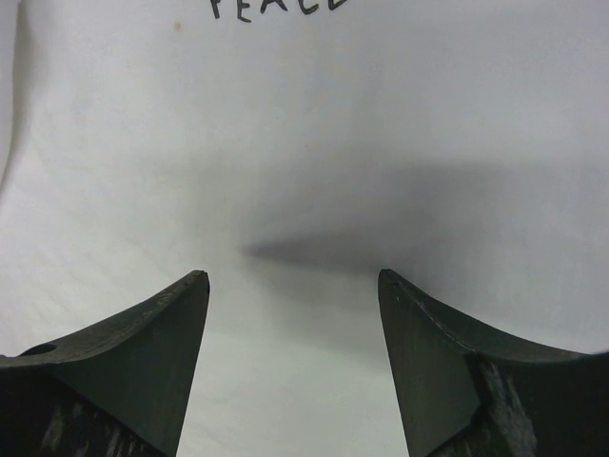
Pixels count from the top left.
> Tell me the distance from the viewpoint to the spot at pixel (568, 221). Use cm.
Depth: 12.1 centimetres.
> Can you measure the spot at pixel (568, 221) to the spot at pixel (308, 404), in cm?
Roughly 14.8 centimetres.
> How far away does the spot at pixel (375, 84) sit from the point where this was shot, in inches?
4.8 inches or so.
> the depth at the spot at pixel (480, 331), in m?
It's 0.084 metres away.
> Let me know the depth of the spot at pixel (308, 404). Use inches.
Approximately 7.8 inches.
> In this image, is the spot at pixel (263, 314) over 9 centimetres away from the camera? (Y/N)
Y.
